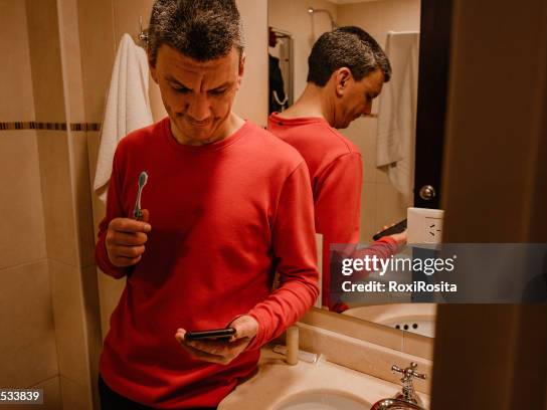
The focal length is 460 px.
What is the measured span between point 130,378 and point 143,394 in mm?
61

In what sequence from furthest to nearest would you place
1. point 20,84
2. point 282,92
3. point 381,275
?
point 20,84
point 282,92
point 381,275

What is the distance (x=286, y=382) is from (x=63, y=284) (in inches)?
35.4

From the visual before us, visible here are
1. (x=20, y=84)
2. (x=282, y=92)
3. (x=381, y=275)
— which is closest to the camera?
(x=381, y=275)

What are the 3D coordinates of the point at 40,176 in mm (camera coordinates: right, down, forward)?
(-789, -97, 1570)

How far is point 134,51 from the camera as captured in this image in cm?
131

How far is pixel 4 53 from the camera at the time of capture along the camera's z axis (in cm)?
143

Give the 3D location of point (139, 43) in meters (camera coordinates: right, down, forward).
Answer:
(-0.39, -0.47, 1.34)

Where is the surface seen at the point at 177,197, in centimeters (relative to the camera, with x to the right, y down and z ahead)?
(-21, -2, 103)

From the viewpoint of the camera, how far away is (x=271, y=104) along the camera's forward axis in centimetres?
125

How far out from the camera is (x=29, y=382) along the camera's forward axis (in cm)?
163

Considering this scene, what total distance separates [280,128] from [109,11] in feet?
2.15

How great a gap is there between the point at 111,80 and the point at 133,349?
0.75m

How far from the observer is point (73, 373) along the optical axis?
1635mm

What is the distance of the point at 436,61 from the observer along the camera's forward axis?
3.05ft

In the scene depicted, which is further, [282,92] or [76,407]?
[76,407]

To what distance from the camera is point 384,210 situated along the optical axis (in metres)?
1.06

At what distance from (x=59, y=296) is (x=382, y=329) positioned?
1127 millimetres

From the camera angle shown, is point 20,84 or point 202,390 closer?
point 202,390

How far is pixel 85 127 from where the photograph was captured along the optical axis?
1.48 metres

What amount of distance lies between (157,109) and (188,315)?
2.16 ft

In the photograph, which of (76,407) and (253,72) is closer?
(253,72)

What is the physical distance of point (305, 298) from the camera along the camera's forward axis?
1.03 metres
